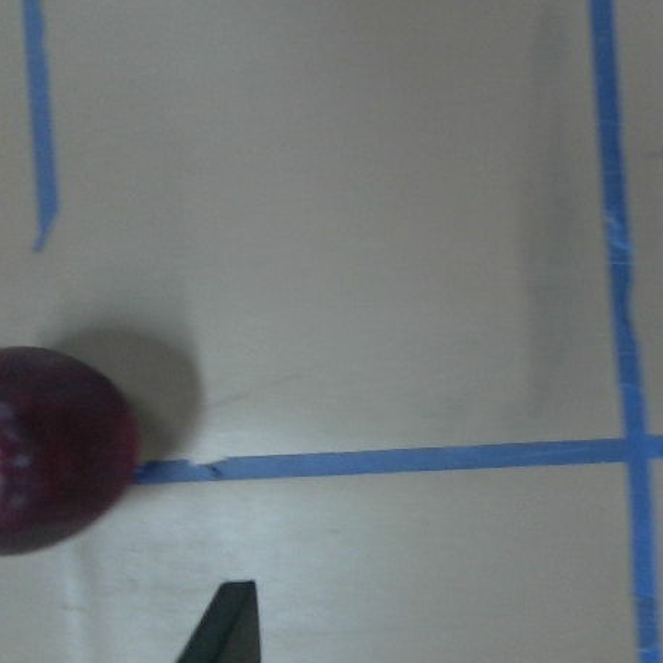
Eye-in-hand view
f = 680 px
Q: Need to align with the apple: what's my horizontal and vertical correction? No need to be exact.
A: Left: 149 mm; up: 17 mm.
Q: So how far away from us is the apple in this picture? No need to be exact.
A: 250 mm.
